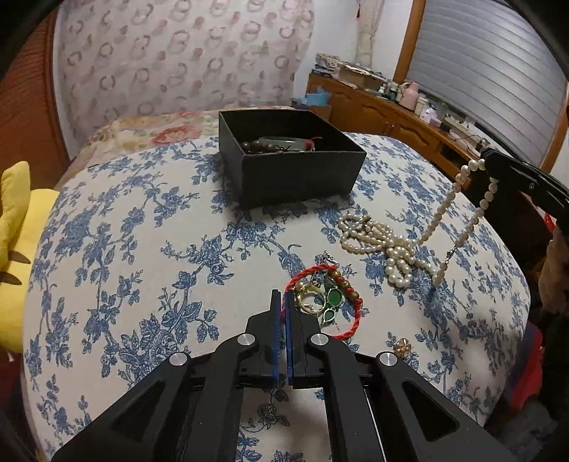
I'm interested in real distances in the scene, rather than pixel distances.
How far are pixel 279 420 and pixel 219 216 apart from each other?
16.8 cm

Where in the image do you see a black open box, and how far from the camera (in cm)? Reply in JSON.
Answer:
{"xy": [294, 170], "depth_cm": 18.3}

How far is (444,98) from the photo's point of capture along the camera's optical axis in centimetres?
110.5

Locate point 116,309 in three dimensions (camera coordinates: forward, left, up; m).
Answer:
(0.118, 0.121, -0.049)

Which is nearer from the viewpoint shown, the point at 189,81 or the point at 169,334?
the point at 169,334

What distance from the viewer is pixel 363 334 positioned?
0.14 meters

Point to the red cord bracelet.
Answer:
[341, 332]

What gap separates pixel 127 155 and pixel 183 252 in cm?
21.4

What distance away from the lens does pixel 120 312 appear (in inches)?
4.63

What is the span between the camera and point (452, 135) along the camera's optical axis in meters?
1.12

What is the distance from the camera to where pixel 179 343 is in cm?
11.6

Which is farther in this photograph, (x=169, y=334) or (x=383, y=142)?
(x=383, y=142)

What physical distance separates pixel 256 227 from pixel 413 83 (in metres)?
1.83

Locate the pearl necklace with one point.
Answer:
[384,242]

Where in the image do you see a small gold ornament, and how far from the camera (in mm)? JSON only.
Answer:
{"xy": [402, 347], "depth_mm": 133}

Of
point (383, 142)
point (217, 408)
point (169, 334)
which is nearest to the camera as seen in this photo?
point (217, 408)

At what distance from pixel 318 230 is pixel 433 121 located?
1540mm

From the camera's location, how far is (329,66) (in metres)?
1.58

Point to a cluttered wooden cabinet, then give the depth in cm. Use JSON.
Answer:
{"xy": [391, 110], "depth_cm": 120.5}

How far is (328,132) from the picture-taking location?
9.61 inches

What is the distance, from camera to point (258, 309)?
0.465ft

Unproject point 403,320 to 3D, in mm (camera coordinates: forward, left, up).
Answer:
(150, -96, -63)
